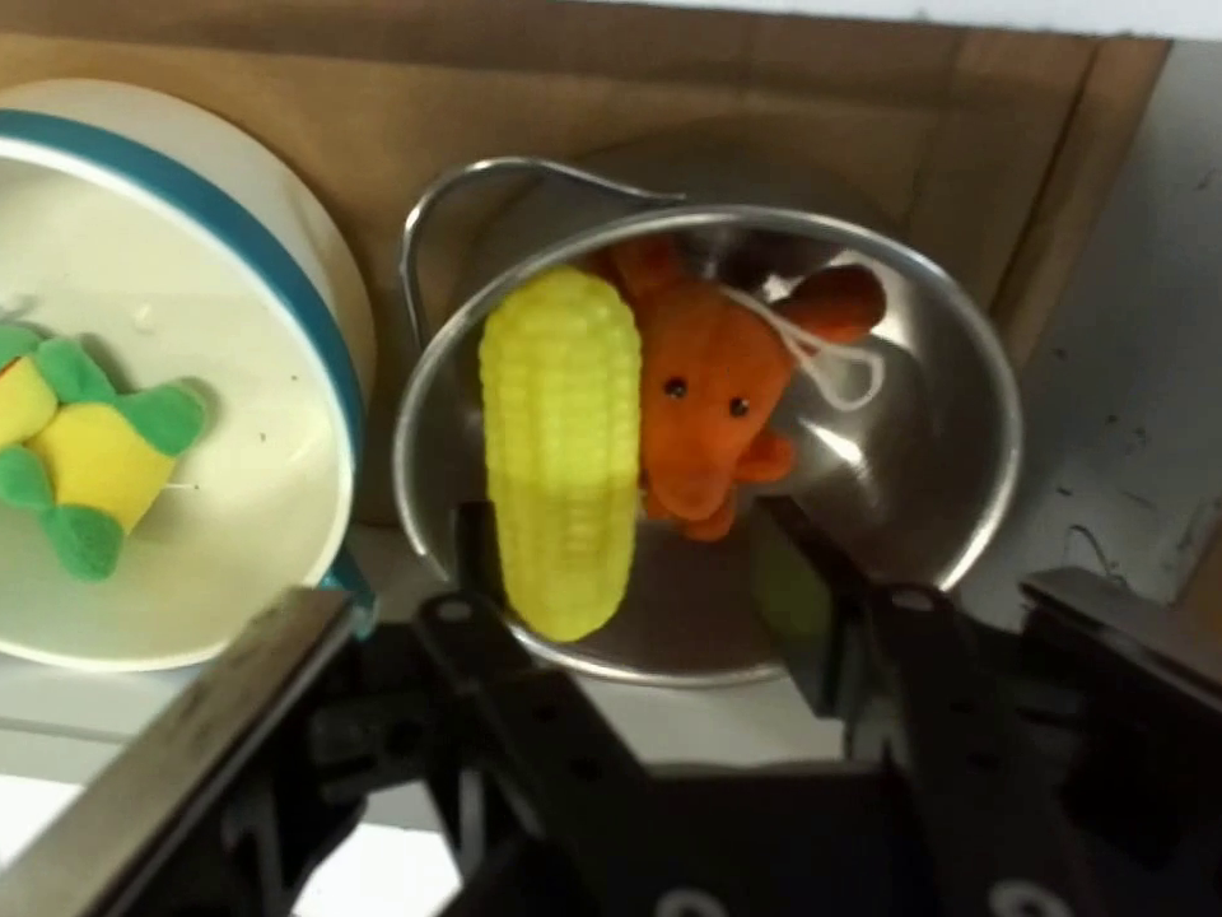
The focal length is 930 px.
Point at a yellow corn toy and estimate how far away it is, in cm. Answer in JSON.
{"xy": [561, 352], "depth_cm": 17.7}
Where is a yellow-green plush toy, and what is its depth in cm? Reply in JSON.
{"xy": [18, 424], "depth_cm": 21.9}
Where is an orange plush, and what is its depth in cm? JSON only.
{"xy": [719, 364], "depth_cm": 19.7}
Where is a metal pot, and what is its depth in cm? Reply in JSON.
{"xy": [900, 482], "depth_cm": 20.5}
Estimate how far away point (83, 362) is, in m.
0.228
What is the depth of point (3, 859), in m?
0.204
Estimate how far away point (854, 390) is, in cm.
20.5
